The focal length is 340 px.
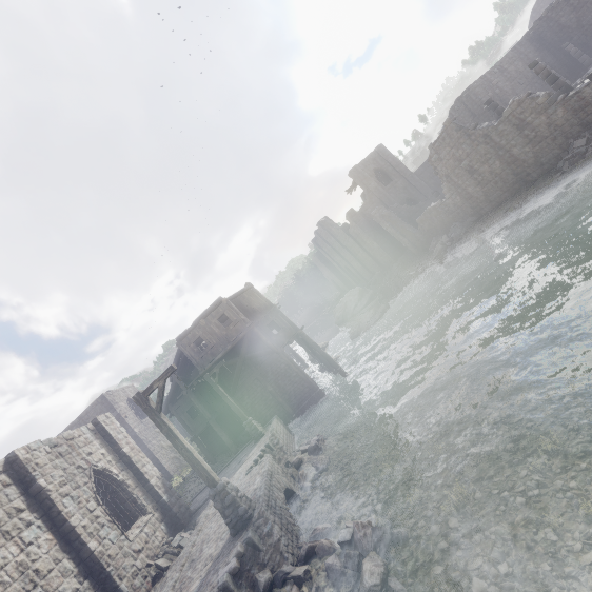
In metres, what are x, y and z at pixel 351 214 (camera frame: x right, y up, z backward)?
(7.13, 10.69, -44.21)

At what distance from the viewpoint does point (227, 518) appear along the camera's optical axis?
9.44m

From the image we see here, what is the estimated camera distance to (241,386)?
2530 cm

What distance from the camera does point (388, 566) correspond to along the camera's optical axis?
22.6ft

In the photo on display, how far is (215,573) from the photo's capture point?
8268 millimetres

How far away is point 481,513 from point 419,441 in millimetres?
3678

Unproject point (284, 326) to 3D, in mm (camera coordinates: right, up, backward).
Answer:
(-927, -2343, -26526)

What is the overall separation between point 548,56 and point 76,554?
50.4 meters

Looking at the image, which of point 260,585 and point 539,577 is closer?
point 539,577

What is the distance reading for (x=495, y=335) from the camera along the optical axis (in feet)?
40.5

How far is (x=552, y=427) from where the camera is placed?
697cm

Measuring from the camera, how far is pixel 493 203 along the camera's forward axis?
87.9 feet

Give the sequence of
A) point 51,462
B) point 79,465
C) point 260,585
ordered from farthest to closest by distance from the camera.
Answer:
1. point 79,465
2. point 51,462
3. point 260,585

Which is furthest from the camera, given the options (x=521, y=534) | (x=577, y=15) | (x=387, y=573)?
(x=577, y=15)

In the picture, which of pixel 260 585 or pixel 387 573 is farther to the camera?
pixel 260 585

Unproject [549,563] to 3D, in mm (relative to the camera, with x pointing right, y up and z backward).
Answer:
(3511, -3712, -4907)

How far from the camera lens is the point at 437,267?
97.7ft

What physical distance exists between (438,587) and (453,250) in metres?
27.5

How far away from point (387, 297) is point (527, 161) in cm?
2050

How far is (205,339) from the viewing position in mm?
23815

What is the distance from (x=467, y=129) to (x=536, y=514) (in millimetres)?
24994

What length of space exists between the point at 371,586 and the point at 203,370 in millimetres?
18675
